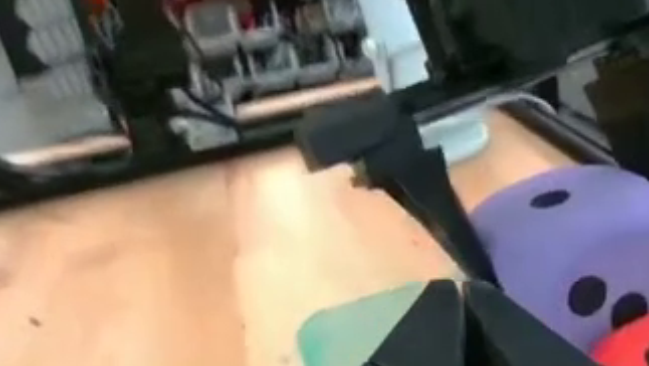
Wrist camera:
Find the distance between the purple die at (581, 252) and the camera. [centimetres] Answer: 24.3
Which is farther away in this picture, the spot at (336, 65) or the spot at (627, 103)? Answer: spot at (336, 65)
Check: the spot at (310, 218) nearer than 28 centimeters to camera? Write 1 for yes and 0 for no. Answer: 0
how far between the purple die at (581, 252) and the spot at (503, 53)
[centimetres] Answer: 8.2
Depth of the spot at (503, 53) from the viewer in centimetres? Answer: 24.1
